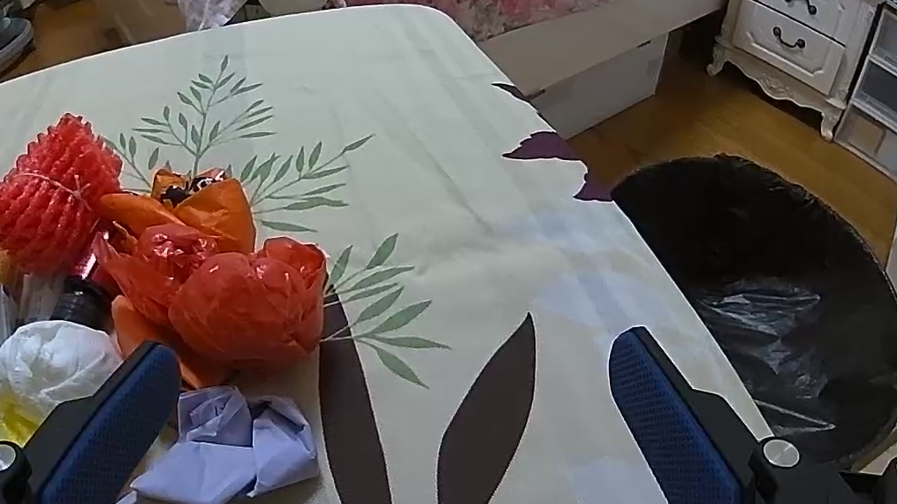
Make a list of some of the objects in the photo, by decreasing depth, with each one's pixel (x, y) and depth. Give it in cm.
orange plastic bag: [221, 208], 19.9 cm
red plastic bag: [263, 308], 15.3 cm

